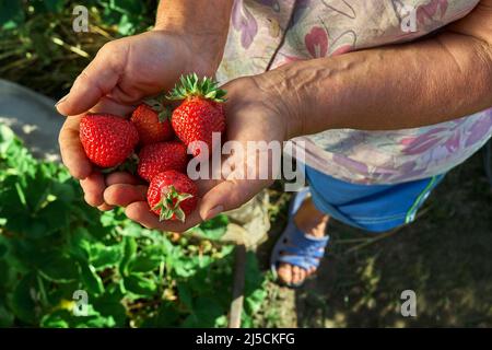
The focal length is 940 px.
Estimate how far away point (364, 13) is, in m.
1.190
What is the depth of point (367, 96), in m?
1.184
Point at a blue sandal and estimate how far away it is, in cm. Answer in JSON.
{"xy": [297, 243], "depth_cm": 199.8}
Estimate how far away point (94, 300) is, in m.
1.651
